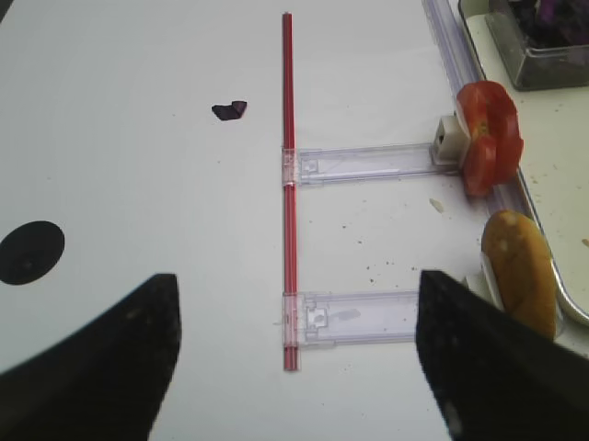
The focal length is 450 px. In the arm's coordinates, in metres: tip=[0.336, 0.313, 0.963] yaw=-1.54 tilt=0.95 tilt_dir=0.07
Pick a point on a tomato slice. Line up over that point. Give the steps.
Tomato slice: at (477, 169)
Where the gripper would land: (313, 417)
Offset right in the image ≈ 0.129 m
Offset up in the image ≈ 0.162 m
Image right, in the arm's axes = (cos(yaw), sin(yaw)) = (cos(-1.54), sin(-1.54)) = (0.031, -1.000)
Image up, in the arm's axes = (-sin(yaw), cos(yaw)) = (1.000, 0.031)
Move = offset right * image right + offset up * image up = 0.129 * (0.031, -1.000) + 0.162 * (1.000, 0.031) = (0.166, -0.124) m
Goal = tip + move = (0.336, 0.313) + (0.166, -0.124) = (0.502, 0.189) m
Distance to move = sqrt(0.166^2 + (-0.124)^2) = 0.207 m
Already lined up (within 0.02 m)? 0.207 >= 0.02, so no
